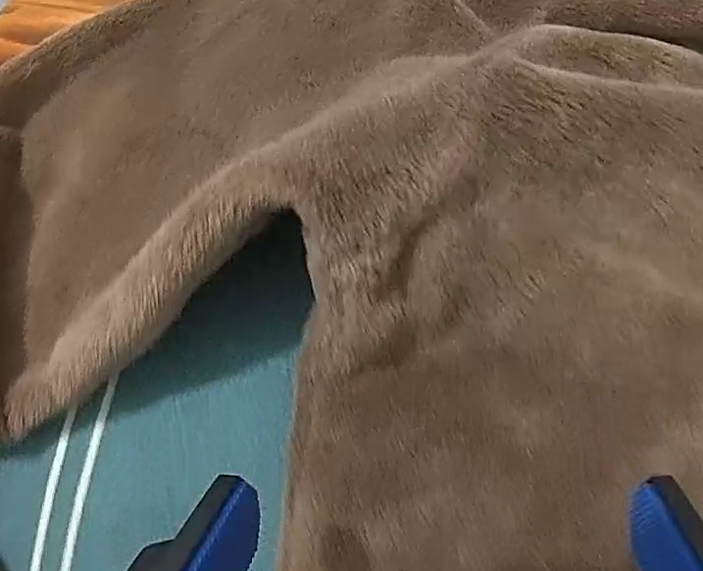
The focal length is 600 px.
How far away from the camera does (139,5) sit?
209mm

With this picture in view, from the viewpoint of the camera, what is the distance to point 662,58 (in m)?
0.186

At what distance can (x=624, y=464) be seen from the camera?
0.158 meters

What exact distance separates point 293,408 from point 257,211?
2.23 inches

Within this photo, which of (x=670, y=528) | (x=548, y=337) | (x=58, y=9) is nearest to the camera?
(x=670, y=528)

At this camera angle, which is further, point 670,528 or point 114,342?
point 114,342

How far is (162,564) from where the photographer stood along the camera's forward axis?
0.084 meters

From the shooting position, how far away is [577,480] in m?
0.157

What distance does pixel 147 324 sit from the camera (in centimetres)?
16.9

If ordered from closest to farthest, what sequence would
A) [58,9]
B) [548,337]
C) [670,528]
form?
[670,528]
[548,337]
[58,9]

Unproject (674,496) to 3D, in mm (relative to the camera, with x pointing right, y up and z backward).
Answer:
(58, -38, -92)

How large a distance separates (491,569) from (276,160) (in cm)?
13.1

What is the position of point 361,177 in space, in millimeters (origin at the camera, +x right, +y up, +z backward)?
(2, 30, -167)

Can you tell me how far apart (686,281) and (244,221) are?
0.449ft

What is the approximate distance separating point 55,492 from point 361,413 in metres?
0.105

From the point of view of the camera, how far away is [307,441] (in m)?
0.165

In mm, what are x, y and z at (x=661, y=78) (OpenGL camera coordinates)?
(107, 76, -184)

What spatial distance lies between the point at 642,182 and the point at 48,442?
0.210 m

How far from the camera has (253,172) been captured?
0.168m

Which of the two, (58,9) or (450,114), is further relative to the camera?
(58,9)

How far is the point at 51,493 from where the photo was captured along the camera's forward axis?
0.557 feet

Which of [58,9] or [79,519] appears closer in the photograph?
[79,519]

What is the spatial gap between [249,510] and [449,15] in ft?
0.588
